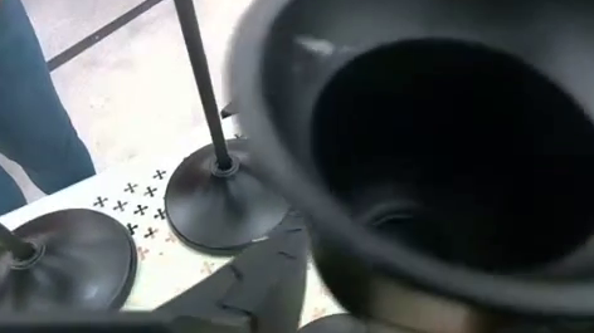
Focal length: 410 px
Q1. depth of the spot at column 571, row 96
Report lengths in centimetres. A rough figure will do. Say it as you would aloud.
A1. Eight centimetres

Q2. What's farther from the viewpoint: the spot at column 105, row 48 or the spot at column 544, row 52?
A2. The spot at column 105, row 48

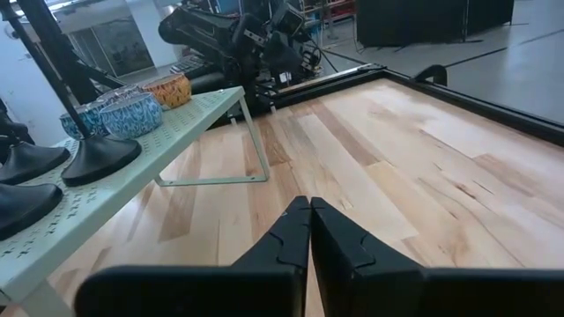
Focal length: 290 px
Q3. depth of the spot at column 413, row 239
Report lengths in centimetres. A rough figure will do. Say it as you would aloud.
A3. Twenty-nine centimetres

Q4. What's farther from the viewpoint: the spot at column 144, row 128 or the spot at column 79, row 18?
A4. The spot at column 79, row 18

